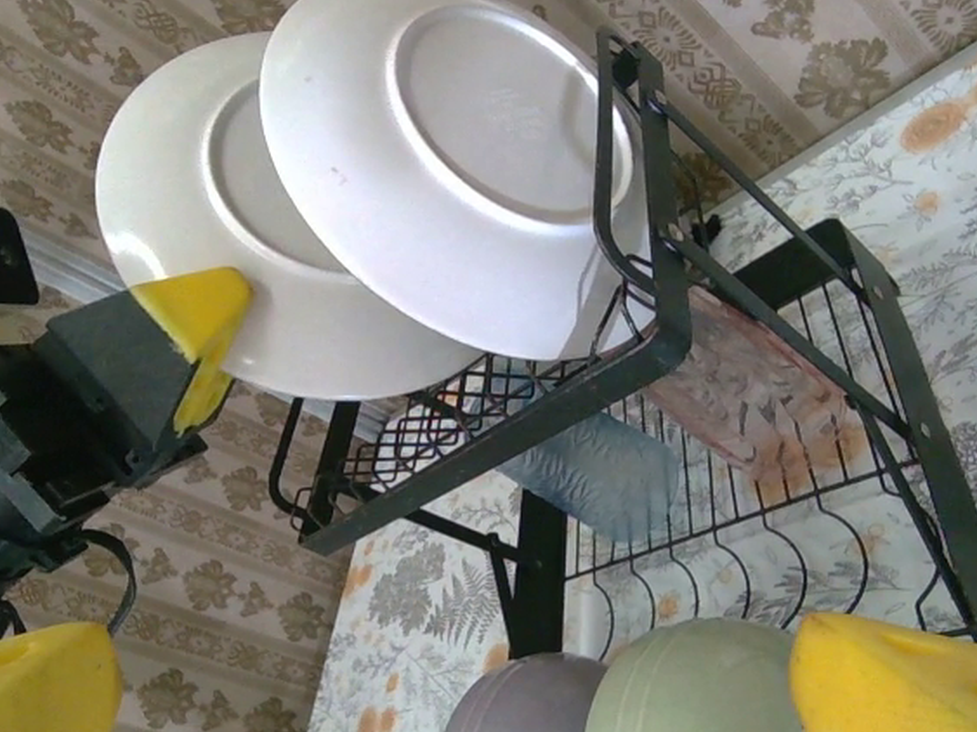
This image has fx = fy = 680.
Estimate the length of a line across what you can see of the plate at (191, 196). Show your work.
True size ≈ 16.3 cm
Edge pixels: (144, 82), (355, 398)
Size in pixels = √((355 - 144)² + (398 - 82)²) = 380 px
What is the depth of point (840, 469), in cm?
41.1
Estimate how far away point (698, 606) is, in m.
0.45
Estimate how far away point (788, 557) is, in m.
0.41
